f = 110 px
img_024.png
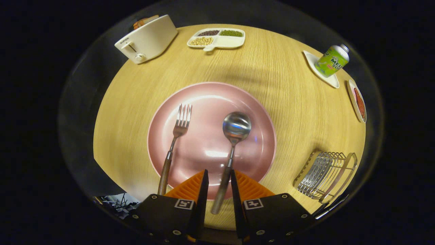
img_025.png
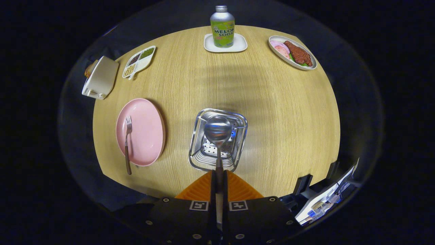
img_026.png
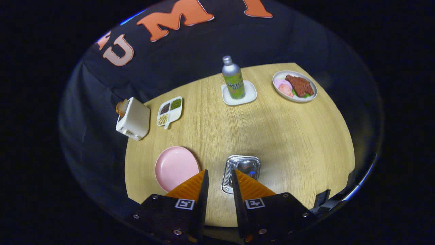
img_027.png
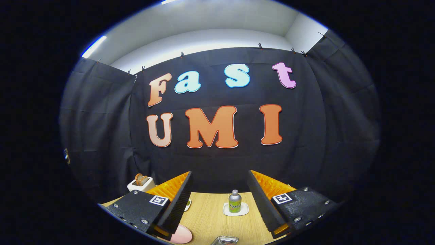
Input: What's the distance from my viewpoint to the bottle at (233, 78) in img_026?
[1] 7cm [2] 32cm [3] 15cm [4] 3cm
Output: [2] 32cm
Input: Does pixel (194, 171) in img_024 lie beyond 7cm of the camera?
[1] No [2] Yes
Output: [2] Yes
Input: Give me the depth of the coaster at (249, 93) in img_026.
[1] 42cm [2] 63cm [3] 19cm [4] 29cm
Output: [1] 42cm
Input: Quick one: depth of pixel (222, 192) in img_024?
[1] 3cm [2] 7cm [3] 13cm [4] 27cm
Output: [3] 13cm
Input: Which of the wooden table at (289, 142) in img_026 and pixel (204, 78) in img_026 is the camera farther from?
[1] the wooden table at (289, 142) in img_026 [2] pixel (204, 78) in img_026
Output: [2] pixel (204, 78) in img_026
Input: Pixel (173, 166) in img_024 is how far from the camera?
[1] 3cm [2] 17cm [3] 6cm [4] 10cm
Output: [2] 17cm
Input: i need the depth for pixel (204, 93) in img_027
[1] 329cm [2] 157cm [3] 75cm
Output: [3] 75cm
